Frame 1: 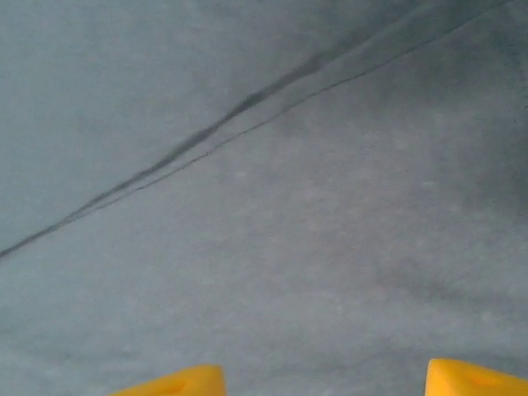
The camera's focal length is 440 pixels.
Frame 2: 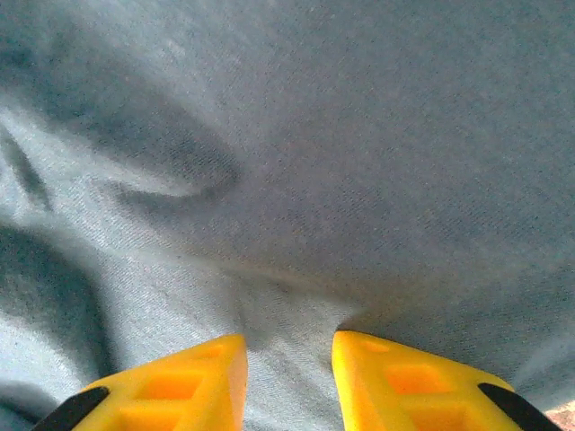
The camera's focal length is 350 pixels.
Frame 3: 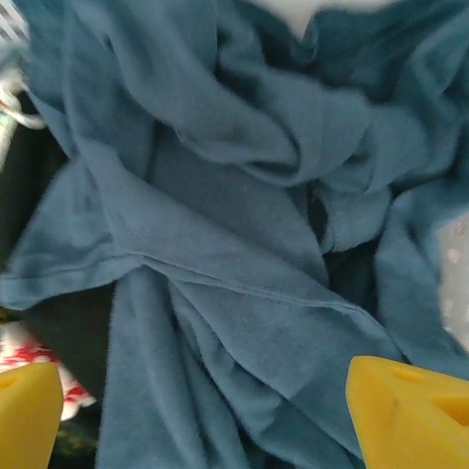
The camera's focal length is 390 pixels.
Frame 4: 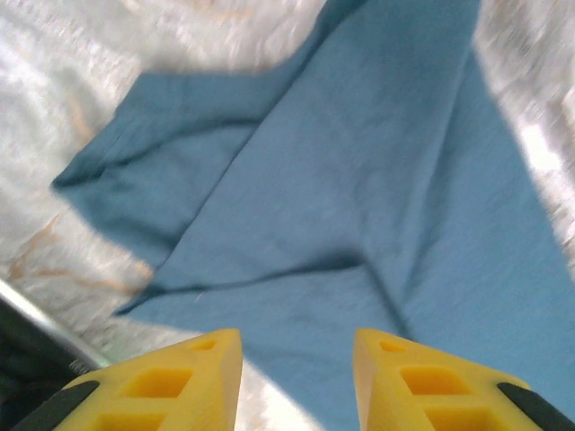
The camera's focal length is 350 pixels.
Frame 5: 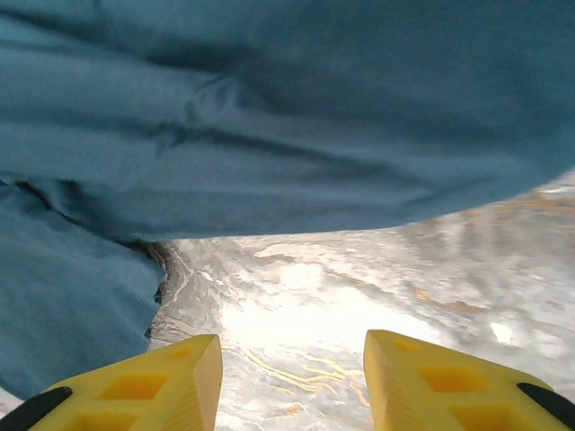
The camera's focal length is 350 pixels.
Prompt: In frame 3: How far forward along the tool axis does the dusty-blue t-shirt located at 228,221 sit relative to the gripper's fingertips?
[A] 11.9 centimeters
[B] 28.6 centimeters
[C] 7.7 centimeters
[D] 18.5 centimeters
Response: C

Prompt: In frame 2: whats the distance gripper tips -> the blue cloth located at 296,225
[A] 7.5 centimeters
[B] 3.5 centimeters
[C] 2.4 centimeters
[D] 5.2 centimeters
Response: B

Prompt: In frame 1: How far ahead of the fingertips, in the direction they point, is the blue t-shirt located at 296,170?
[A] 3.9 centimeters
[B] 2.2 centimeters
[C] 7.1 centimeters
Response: C

